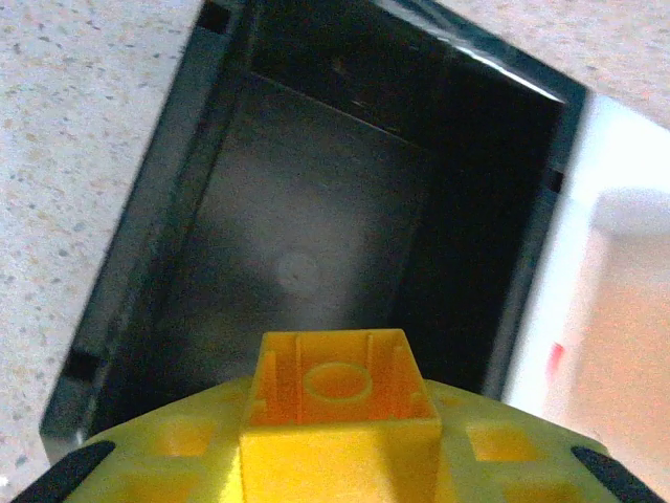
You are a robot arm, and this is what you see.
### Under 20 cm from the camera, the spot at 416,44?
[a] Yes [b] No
[a] Yes

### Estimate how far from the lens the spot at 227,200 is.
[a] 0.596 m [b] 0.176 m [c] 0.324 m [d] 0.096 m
[b] 0.176 m

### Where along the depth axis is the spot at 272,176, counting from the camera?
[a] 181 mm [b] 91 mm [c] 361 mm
[a] 181 mm

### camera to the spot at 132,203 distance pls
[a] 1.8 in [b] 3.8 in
[b] 3.8 in

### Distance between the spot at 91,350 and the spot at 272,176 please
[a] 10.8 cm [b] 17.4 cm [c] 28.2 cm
[a] 10.8 cm

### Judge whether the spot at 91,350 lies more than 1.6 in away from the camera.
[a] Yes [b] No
[a] Yes

